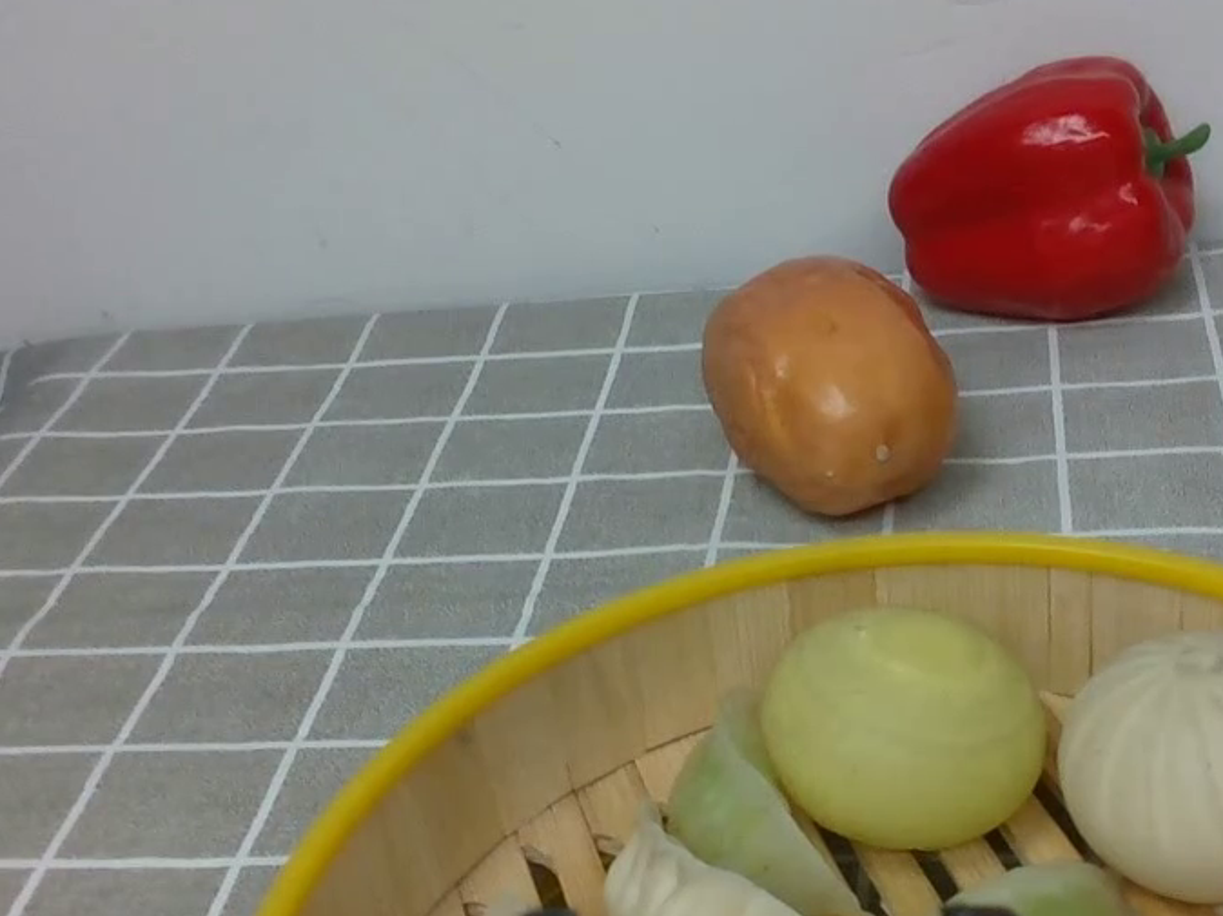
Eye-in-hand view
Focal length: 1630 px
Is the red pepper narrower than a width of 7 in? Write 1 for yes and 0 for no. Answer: 1
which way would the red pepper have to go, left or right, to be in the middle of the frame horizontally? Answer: left
